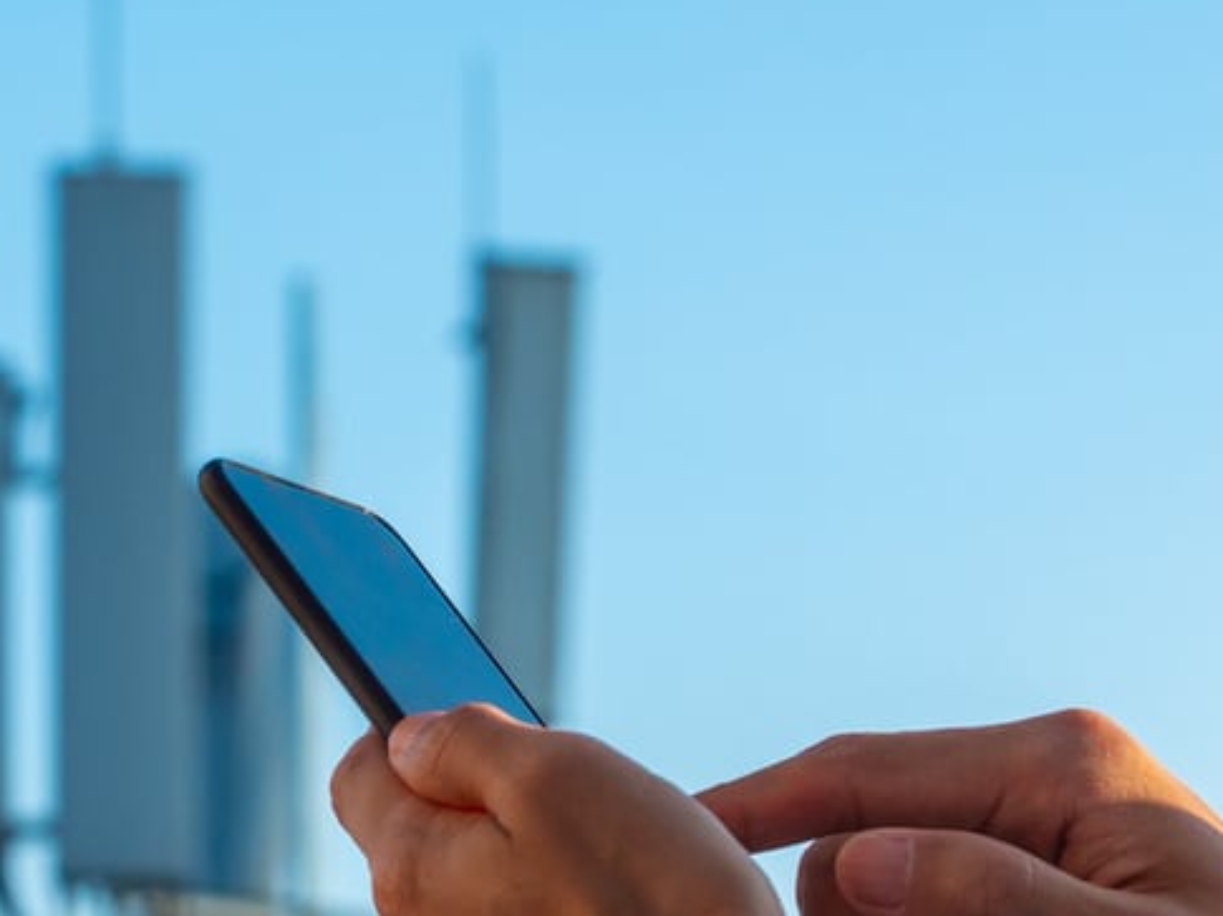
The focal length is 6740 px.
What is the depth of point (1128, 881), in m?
1.689
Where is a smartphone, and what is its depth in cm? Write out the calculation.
Position in the image: (361, 599)
Edge pixels: (210, 465), (540, 722)
Size in pixels = sqrt((540 - 210)^2 + (722 - 465)^2) = 418 px
Physical size ≈ 10.0 cm
Distance = focal length * physical size / size in pixels = 6740 * 10.0 / 418 = 161.2 cm
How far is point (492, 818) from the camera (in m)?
1.444
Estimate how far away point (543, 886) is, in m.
1.428
